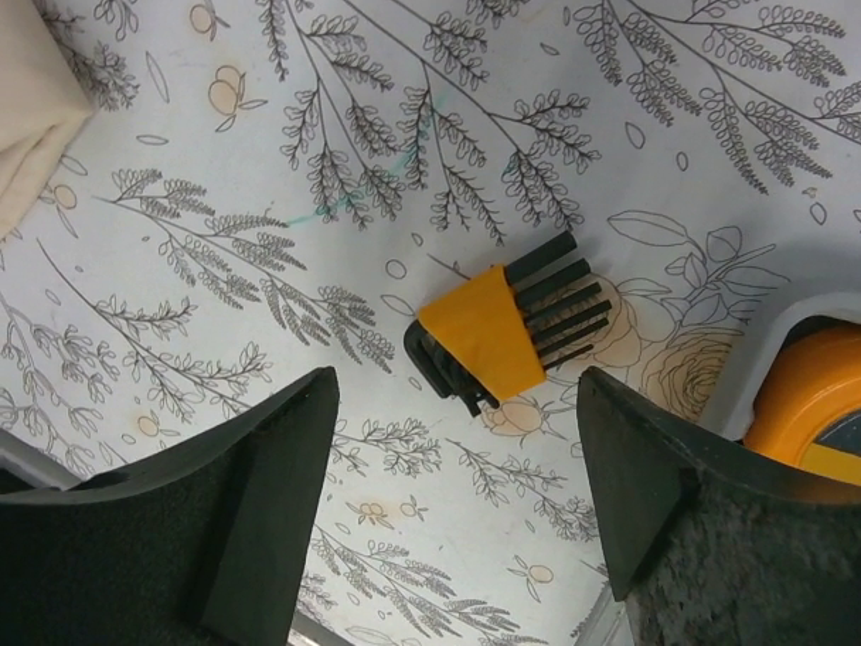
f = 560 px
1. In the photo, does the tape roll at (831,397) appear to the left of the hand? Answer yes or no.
no
